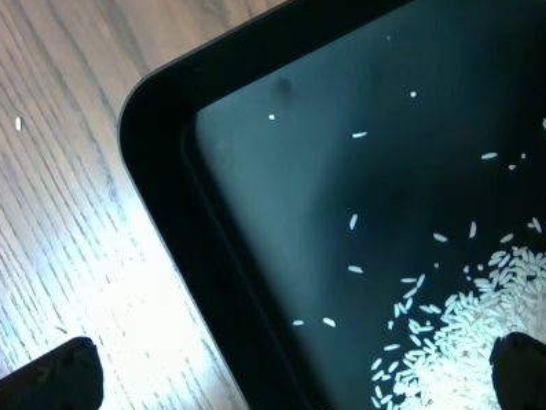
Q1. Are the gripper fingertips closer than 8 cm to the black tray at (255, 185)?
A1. nope

